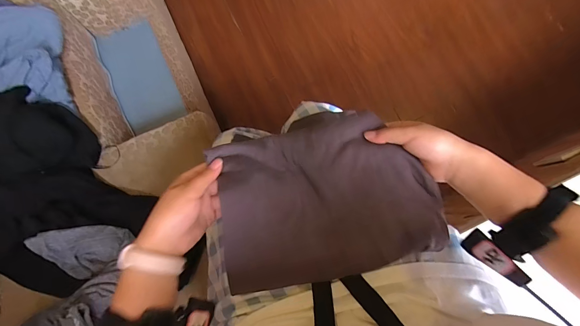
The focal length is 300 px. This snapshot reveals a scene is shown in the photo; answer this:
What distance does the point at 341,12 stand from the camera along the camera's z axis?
1.049 metres

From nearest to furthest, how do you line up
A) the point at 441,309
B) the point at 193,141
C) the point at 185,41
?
the point at 441,309, the point at 193,141, the point at 185,41

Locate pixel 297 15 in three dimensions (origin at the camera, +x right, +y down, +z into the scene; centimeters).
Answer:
(2.8, -52.1, 106.6)

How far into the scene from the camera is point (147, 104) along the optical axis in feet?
2.717

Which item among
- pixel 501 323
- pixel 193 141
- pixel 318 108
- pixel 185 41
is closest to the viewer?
pixel 501 323

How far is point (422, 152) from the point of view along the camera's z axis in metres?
0.345

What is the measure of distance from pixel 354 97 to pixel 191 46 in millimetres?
596

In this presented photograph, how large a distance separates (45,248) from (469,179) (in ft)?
2.233

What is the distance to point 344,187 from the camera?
0.370 metres

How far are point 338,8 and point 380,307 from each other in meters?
1.006

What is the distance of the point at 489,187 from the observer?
315mm

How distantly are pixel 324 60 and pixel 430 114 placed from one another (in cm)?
39.1

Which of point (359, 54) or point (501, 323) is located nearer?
point (501, 323)

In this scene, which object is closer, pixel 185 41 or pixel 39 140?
pixel 39 140

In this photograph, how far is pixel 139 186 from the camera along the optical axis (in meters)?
0.602

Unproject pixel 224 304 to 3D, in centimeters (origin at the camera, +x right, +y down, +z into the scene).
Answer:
(-8.5, 18.4, 39.3)

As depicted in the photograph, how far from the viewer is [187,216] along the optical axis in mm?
323

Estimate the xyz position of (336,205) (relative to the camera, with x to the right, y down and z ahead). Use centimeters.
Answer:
(5.5, 5.1, 36.3)

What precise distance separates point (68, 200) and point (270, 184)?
1.505 feet

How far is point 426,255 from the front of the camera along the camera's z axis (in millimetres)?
382

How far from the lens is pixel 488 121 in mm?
948

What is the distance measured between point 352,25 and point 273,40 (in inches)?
10.86

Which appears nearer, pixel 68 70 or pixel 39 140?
pixel 39 140
